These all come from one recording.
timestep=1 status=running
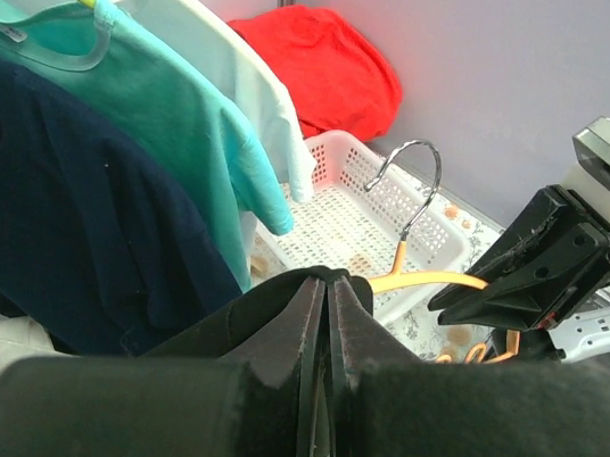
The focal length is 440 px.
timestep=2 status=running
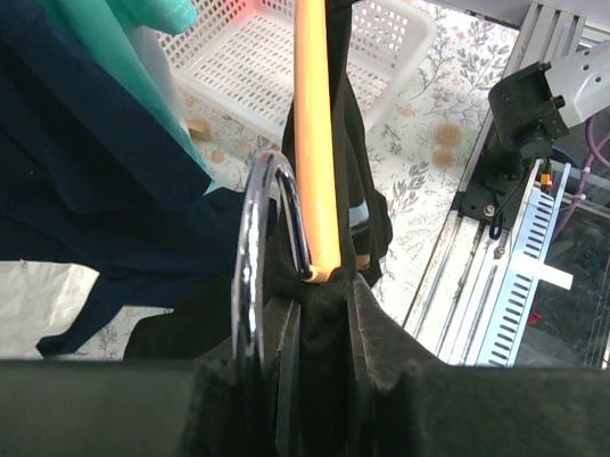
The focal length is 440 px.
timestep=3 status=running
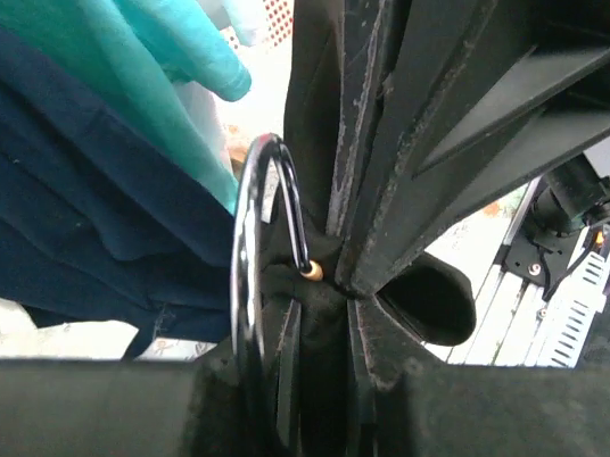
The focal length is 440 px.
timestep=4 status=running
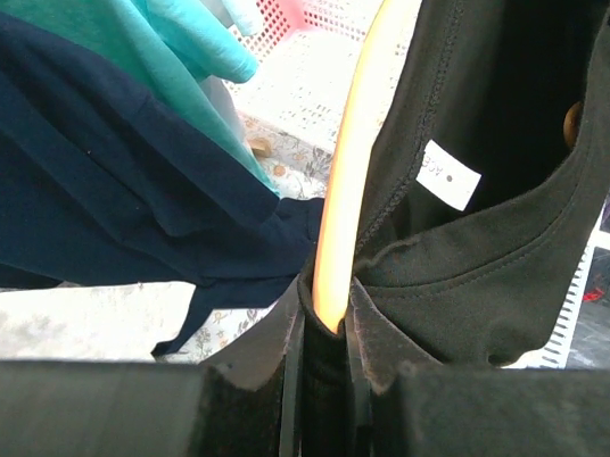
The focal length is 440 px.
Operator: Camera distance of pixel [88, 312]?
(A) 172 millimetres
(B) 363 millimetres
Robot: B
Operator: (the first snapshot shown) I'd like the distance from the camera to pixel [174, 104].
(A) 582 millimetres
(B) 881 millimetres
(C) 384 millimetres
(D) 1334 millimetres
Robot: C
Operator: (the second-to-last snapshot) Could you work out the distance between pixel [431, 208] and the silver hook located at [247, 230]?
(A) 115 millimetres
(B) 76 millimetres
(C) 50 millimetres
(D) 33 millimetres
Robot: C
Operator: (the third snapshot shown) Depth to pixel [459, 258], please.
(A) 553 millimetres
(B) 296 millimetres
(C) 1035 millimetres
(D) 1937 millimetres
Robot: A
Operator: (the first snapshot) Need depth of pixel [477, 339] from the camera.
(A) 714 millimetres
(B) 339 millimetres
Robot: A
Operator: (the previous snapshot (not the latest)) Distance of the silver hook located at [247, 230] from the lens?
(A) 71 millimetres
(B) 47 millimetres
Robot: A
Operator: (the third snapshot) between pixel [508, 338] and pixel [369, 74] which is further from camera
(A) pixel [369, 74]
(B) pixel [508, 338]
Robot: B
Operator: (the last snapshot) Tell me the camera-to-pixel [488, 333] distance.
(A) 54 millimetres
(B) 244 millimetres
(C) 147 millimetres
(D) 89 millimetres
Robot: C
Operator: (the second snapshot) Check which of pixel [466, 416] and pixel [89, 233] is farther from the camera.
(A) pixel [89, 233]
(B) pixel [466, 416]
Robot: A
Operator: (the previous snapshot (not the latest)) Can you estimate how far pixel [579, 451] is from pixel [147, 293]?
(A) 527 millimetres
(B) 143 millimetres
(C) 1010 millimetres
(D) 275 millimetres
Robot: A
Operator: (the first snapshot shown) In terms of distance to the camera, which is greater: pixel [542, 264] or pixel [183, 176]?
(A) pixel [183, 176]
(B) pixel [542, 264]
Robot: A
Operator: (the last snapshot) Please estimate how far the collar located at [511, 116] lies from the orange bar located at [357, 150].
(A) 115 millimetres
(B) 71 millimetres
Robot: A
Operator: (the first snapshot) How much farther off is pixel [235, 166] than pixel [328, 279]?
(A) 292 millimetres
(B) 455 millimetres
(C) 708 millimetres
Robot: A
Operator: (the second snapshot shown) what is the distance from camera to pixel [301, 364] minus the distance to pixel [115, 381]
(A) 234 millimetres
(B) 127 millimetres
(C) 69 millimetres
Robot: C
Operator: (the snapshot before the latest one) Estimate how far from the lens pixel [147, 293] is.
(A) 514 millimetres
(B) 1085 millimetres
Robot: A
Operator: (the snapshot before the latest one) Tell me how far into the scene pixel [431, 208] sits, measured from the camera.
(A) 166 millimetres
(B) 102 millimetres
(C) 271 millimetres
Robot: B
